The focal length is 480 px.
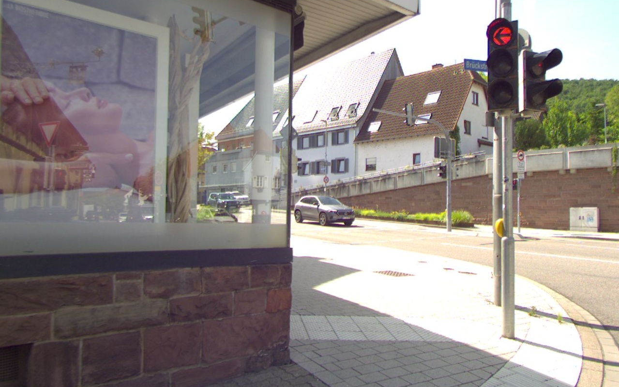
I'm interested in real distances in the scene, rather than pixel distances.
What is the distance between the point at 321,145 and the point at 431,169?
17.5 m

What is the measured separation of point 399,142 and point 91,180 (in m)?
41.8

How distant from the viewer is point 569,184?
28.9 metres

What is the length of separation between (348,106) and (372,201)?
46.1 ft

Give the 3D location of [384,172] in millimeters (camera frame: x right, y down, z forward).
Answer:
(6073, -1596, 38798)

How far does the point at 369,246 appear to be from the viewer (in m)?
14.8

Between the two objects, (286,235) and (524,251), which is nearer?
(524,251)

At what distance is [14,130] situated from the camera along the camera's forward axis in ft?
10.9

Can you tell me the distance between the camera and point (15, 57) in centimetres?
332

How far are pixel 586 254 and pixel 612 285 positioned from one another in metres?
6.13

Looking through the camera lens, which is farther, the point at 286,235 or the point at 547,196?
the point at 547,196

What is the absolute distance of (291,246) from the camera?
560 inches

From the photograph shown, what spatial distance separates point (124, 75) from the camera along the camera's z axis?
3.78 meters

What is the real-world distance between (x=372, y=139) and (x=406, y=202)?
9664 mm

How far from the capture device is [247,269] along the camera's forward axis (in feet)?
30.0

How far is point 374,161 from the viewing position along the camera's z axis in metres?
45.7

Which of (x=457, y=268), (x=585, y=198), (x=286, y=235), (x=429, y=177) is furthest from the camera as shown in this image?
(x=429, y=177)

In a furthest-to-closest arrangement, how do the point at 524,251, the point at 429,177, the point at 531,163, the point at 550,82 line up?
the point at 429,177 → the point at 531,163 → the point at 524,251 → the point at 550,82

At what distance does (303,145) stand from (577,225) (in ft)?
99.2

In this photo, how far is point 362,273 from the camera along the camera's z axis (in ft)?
29.8

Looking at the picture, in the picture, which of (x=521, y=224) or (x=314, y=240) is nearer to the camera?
(x=314, y=240)

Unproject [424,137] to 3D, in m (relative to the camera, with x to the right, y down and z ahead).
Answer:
(9.94, -4.66, 41.82)

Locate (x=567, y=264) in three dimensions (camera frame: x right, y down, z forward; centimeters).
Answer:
(626, 166, 1183)
